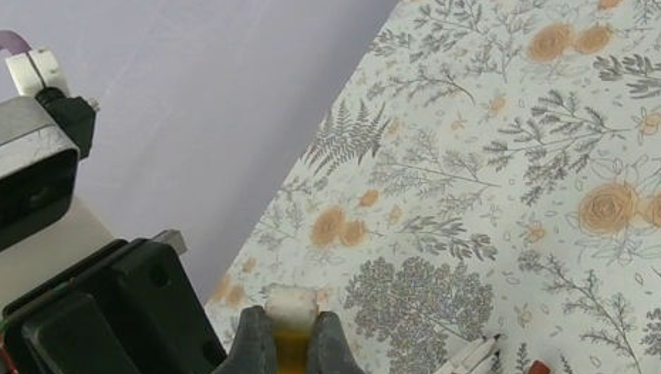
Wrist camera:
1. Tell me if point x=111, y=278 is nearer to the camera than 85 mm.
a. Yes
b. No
b. No
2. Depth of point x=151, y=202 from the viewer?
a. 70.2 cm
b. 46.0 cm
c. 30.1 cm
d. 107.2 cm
a. 70.2 cm
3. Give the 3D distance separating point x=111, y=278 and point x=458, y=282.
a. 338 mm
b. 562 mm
a. 338 mm
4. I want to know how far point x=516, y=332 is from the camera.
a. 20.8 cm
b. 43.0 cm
b. 43.0 cm
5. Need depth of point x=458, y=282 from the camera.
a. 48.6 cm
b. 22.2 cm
a. 48.6 cm
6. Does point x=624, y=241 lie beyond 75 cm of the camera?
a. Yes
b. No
b. No
